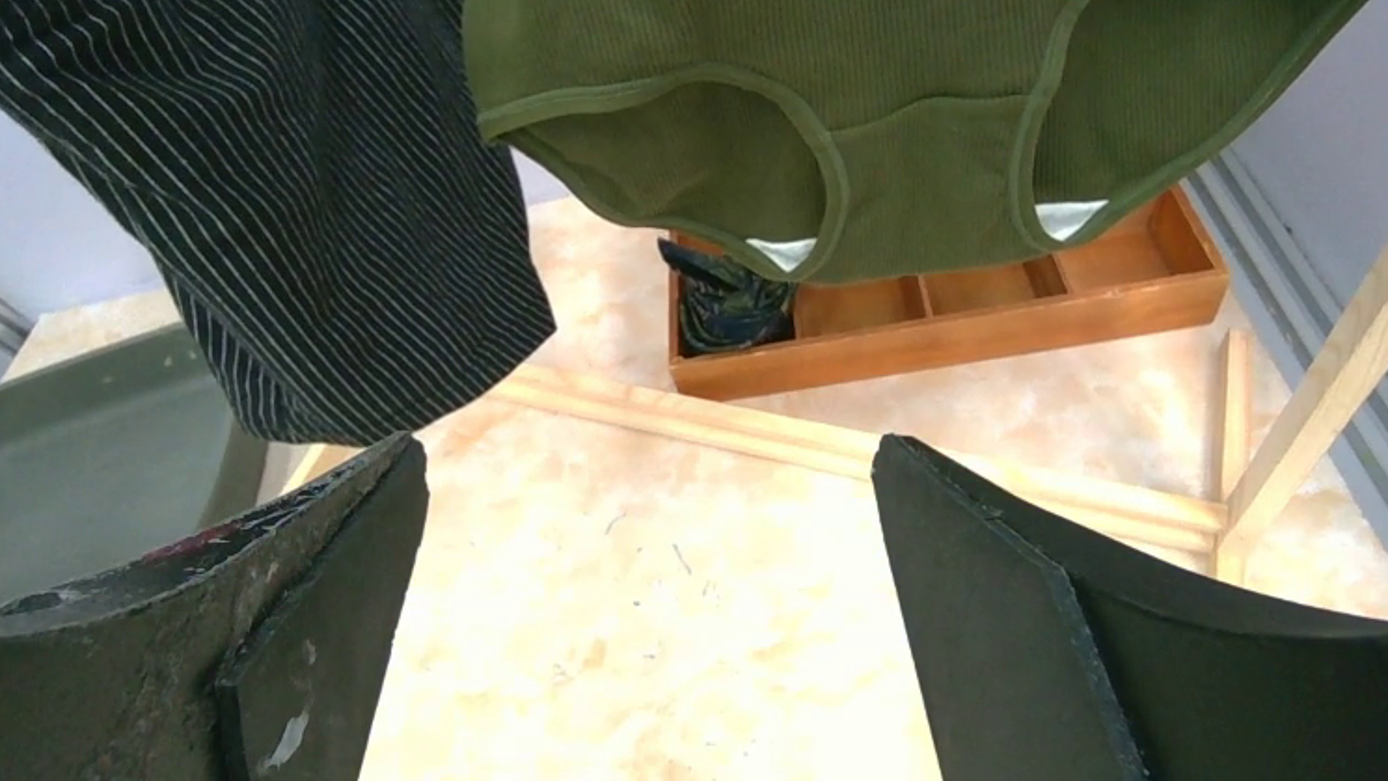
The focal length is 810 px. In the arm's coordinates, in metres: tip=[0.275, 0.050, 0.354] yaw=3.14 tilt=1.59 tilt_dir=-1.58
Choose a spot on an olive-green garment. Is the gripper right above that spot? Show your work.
Olive-green garment: at (872, 77)
Where the gripper would land: below the picture
Gap right in the picture ≈ 0.060 m
Gap up in the picture ≈ 0.138 m
Picture right, in the arm's axes = (cos(yaw), sin(yaw)) = (cos(3.14), sin(3.14)) = (-1.000, 0.002)
Picture up, in the arm's axes = (-sin(yaw), cos(yaw)) = (-0.002, -1.000)
Move = gap right × picture right + gap up × picture up = 0.060 × (-1.000, 0.002) + 0.138 × (-0.002, -1.000) = (-0.060, -0.138) m
Target = tip + move = (0.275, 0.050) + (-0.060, -0.138) = (0.215, -0.088) m
Length of the move = √((-0.060)² + (-0.138)²) = 0.150 m
Lined up (within 0.02 m)? 0.150 ≥ 0.02, so no
